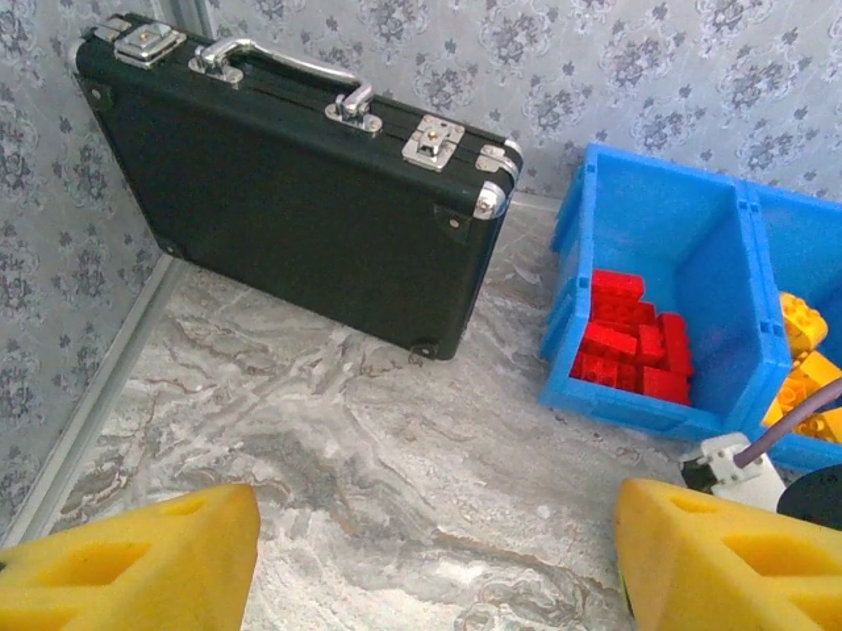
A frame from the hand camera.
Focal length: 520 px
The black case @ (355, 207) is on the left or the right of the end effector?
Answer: Left.
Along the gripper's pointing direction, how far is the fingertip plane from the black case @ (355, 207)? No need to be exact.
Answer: Roughly 26 cm.
